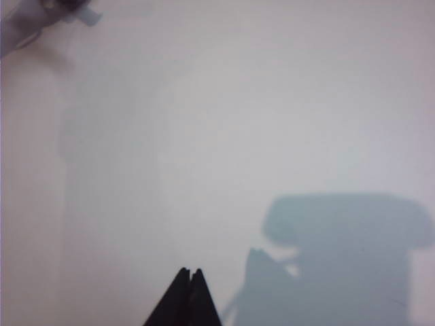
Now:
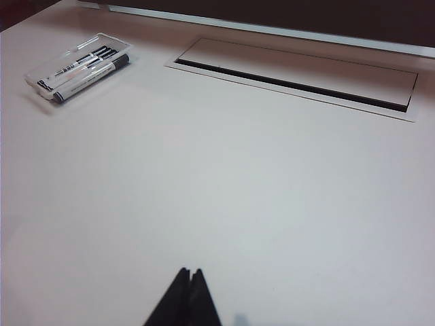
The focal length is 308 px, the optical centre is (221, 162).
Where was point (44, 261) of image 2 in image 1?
[40, 265]
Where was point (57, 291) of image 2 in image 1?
[51, 315]
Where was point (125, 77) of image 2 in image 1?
out of view
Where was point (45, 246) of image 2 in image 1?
[44, 241]
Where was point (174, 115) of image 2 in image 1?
[221, 24]
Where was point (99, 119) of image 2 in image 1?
[118, 38]
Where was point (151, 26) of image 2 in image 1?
out of view
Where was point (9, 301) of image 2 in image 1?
[3, 316]
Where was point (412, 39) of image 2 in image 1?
out of view
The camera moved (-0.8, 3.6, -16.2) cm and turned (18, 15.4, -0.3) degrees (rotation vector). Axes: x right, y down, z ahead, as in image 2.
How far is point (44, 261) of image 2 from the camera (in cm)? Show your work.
In image 1: (40, 265)
Lens distortion: small
Corrected for the turn = (40, 265) rotated by (-18, -15.4, 0.3) degrees = (-160, 440)
Parallax in x = -160 − 44 = -204 px
Pixels from centre = -160 − 221 = -381 px
Depth = (focal length × move right − pixels from centre × move ahead) ÷ parallax = (308 × (-0.8) − (-381) × (-16.2)) ÷ (-204) = (-246.4 − 6172.2) ÷ (-204) = -6418.6 ÷ (-204) = 31.5 cm
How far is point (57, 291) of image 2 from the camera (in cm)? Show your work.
In image 1: (51, 315)
Lens distortion: small
Corrected for the turn = (51, 315) rotated by (-18, -15.4, 0.3) degrees = (-165, 535)
Parallax in y = 535 − 291 = 244 px
Pixels from centre = 535 − 162 = 373 px
Depth = (focal length × move down − pixels from centre × move ahead) ÷ parallax = (308 × 3.6 − 373 × (-16.2)) ÷ 244 = (1108.8 − (-6042.6)) ÷ 244 = 7151.4 ÷ 244 = 29.3 cm
